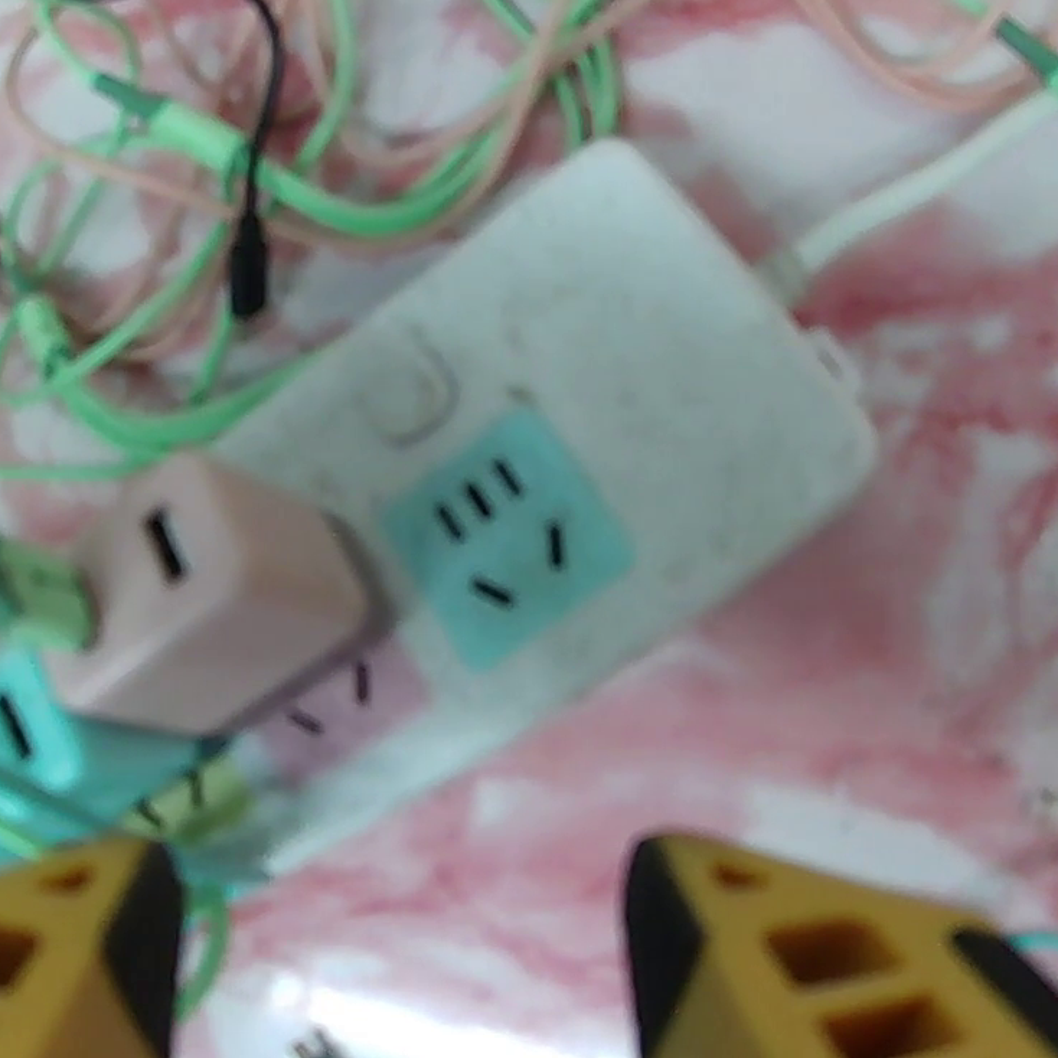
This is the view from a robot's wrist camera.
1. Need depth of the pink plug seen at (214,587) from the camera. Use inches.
Around 5 in
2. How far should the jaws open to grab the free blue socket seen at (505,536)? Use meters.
Around 0.04 m
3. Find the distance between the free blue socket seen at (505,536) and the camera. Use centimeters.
Around 16 cm
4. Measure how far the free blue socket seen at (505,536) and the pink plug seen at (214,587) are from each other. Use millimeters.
Around 54 mm
